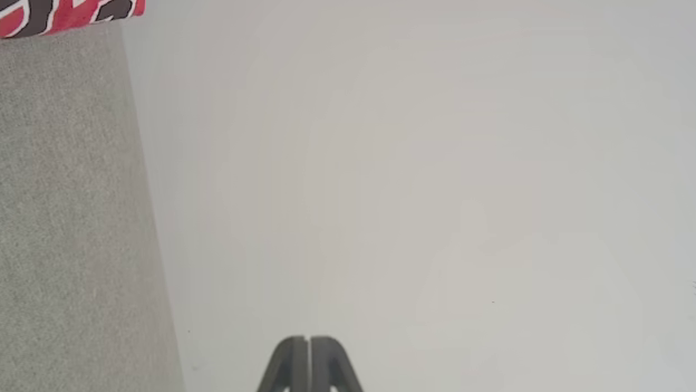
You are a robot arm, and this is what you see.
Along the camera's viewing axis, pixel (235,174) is 65.8cm out.
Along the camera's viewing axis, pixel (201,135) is 64.1cm out.
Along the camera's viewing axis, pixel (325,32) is 60.8cm out.
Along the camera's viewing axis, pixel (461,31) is 61.1cm out.
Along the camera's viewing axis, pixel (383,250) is 69.8cm out.
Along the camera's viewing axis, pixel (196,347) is 74.5cm out.
